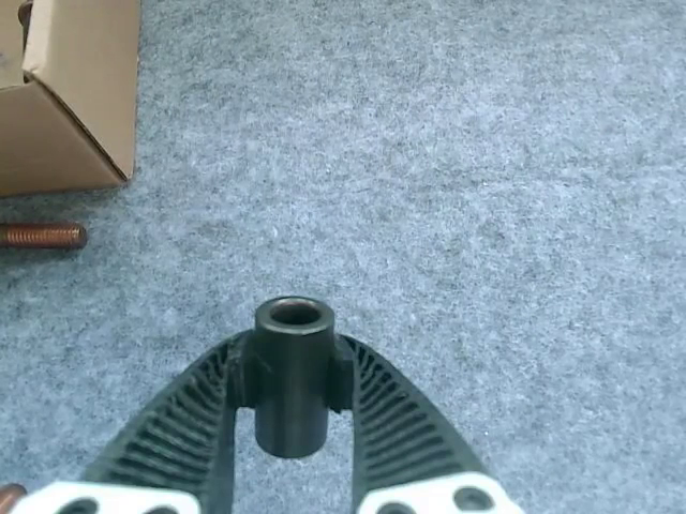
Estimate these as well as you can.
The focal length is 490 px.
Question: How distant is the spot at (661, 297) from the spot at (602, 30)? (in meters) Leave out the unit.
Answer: 0.123

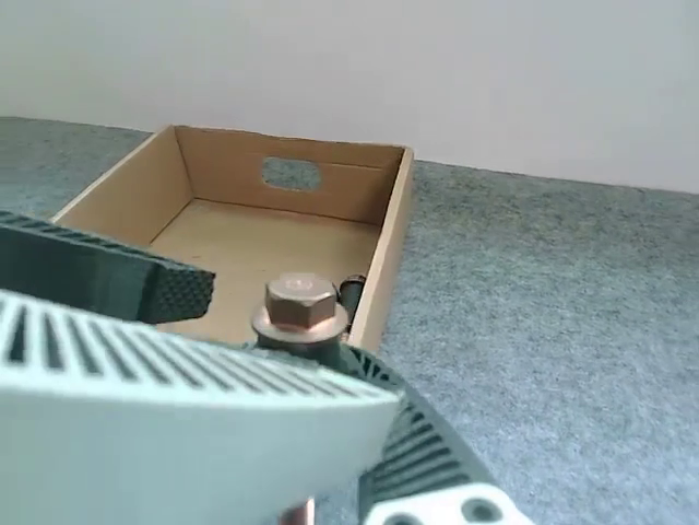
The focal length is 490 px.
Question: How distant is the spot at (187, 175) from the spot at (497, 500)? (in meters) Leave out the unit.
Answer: 0.366

